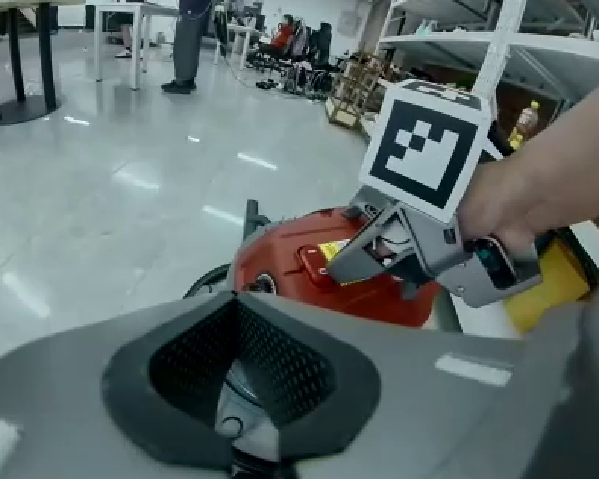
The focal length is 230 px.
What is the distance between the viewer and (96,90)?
44.21 inches

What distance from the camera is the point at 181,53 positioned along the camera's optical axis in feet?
4.461

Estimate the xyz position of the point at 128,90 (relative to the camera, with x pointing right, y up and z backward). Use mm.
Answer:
(-1417, 1239, -1300)

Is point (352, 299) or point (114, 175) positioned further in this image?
point (114, 175)

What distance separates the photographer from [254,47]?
330.8cm

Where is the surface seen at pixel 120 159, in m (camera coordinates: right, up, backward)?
(-0.806, 0.336, -0.789)

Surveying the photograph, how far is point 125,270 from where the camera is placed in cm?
54.5

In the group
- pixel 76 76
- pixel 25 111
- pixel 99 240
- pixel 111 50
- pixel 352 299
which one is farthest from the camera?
pixel 111 50

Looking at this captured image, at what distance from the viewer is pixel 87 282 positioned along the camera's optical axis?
1.533ft

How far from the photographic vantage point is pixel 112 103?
1076 mm

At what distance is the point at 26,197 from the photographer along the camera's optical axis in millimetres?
460

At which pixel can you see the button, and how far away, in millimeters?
[311, 258], 274 millimeters

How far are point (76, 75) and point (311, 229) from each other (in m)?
2.832

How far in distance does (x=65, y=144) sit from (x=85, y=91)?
97.5cm

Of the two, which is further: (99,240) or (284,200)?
(284,200)

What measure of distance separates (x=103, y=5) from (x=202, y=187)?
195.2 centimetres

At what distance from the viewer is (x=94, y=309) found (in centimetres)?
44.5

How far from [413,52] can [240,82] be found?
6.858 ft
